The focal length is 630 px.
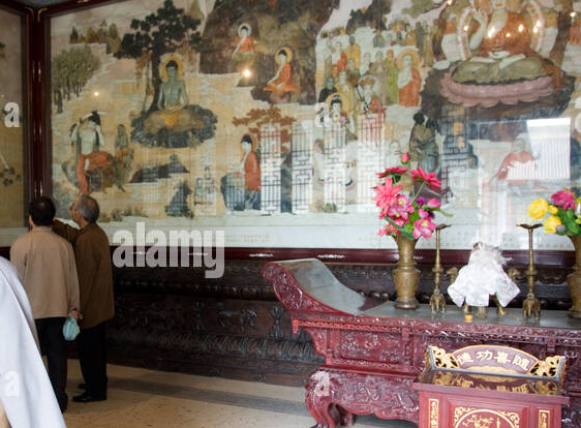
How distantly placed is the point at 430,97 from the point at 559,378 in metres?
3.67

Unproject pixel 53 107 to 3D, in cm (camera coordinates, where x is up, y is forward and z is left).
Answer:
(144, 824, 321)

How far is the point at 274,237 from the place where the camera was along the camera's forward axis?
713 cm

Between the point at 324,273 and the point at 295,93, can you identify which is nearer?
the point at 324,273

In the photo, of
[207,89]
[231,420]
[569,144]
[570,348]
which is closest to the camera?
[570,348]

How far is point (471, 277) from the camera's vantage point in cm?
462

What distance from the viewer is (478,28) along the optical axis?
6566mm

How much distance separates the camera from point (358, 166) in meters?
6.89

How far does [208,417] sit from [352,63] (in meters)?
3.92

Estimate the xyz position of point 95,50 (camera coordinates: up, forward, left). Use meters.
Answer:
(2.11, 8.12, 2.55)

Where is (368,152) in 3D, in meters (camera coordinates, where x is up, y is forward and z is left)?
(0.59, 6.86, -0.74)

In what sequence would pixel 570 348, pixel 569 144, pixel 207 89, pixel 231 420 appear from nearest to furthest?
pixel 570 348
pixel 231 420
pixel 569 144
pixel 207 89

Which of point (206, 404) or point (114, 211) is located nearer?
point (206, 404)

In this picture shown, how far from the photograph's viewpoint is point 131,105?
7.90m

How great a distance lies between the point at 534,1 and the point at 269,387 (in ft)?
14.1

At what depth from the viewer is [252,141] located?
730 cm

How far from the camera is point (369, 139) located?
6855mm

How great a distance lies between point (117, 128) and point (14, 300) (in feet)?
21.1

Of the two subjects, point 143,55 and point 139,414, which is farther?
point 143,55

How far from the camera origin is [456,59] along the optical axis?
6.60 metres

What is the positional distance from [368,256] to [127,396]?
9.34 ft

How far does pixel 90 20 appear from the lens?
8182mm

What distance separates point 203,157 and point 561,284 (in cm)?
392
